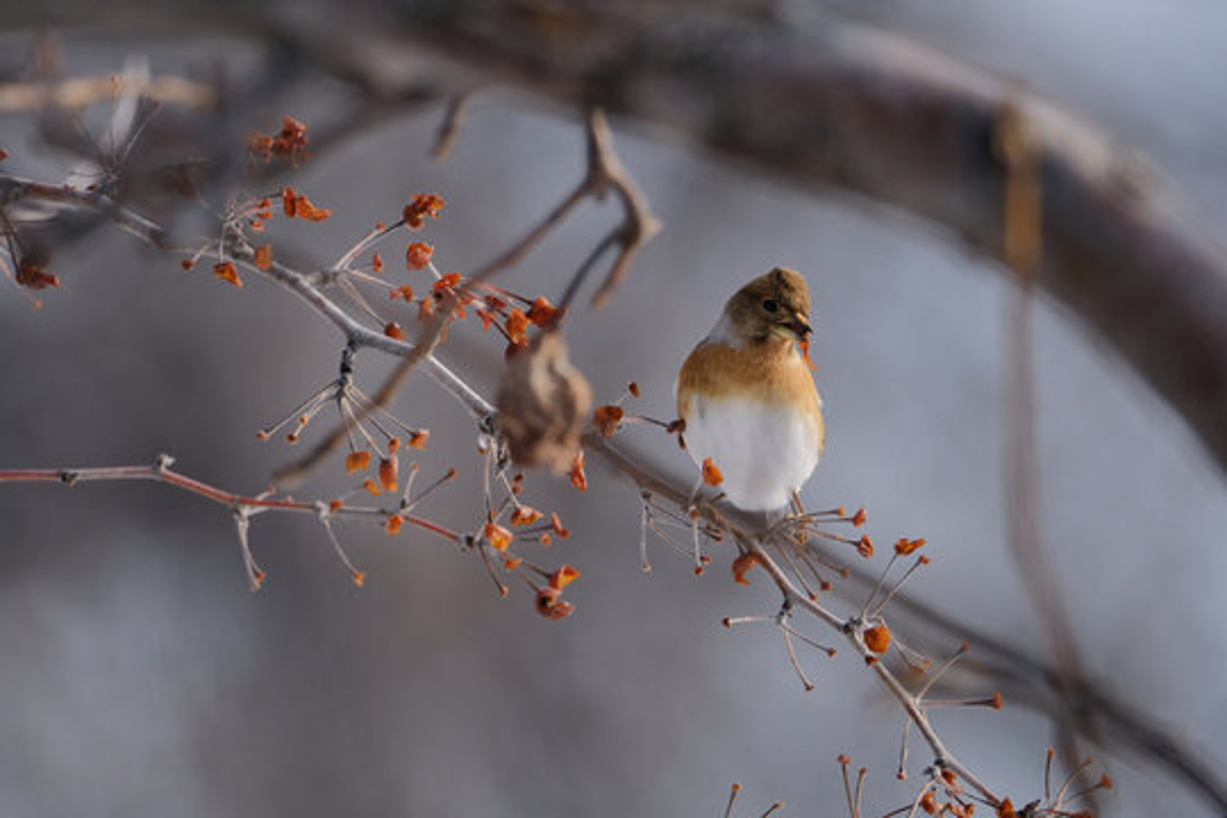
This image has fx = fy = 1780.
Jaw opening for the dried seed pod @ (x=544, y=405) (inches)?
1.2 in
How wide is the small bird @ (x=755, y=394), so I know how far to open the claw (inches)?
2.5 in
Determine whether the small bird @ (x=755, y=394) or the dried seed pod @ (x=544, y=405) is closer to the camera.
the dried seed pod
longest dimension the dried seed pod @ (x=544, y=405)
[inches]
1.8 in
